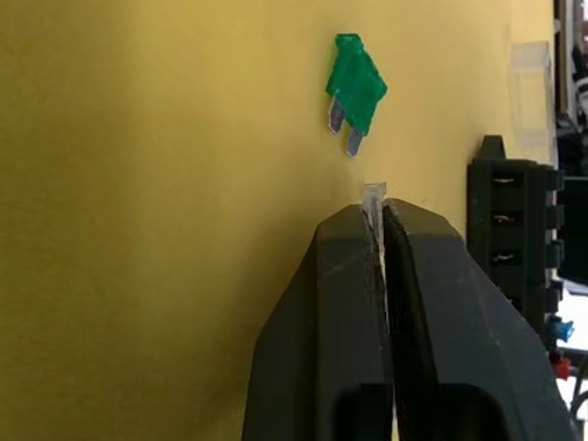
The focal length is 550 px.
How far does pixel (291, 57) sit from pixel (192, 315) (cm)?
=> 4.6 centimeters
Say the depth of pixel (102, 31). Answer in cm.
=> 5.7 centimeters
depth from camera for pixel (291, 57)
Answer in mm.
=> 91 millimeters
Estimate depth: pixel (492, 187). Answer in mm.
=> 202 millimeters
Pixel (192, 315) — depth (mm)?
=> 71 millimeters
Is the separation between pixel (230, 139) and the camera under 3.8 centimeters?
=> no
